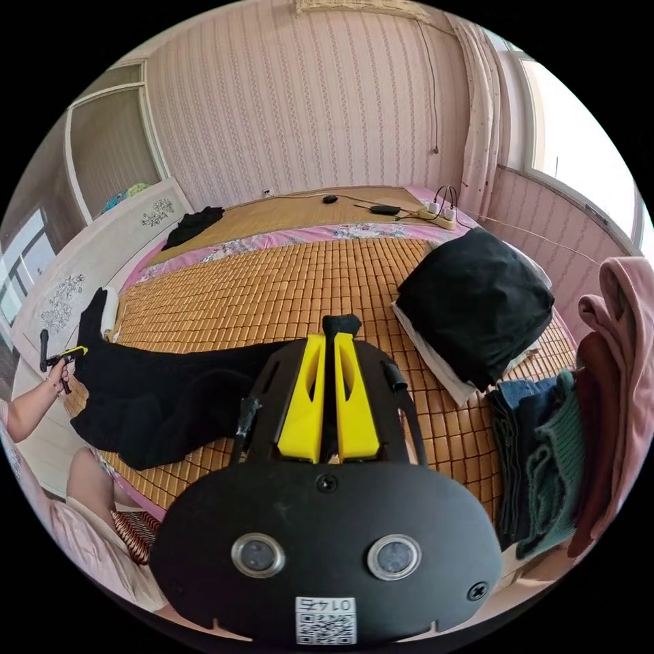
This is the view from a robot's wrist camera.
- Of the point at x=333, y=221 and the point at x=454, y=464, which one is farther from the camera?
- The point at x=333, y=221.
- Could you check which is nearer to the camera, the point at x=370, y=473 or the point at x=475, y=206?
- The point at x=370, y=473.
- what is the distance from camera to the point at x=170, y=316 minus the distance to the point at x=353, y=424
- 48.9 centimetres.
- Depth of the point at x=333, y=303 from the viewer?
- 47.9 centimetres.
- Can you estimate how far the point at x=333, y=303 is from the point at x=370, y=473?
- 44.8 centimetres.
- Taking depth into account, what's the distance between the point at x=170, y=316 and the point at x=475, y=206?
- 215.7 centimetres.
